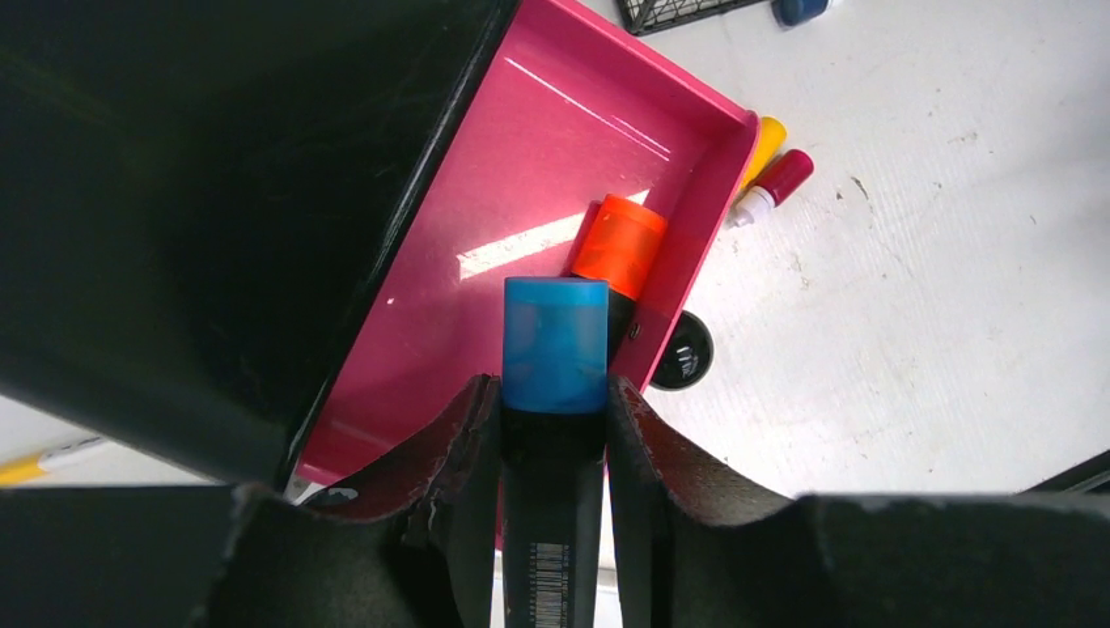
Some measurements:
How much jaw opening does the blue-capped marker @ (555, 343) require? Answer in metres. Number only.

0.025

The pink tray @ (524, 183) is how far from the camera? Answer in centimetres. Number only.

20.8

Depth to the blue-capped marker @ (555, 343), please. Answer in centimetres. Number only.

13.1

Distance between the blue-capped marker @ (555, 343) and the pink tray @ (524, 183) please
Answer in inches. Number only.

3.8

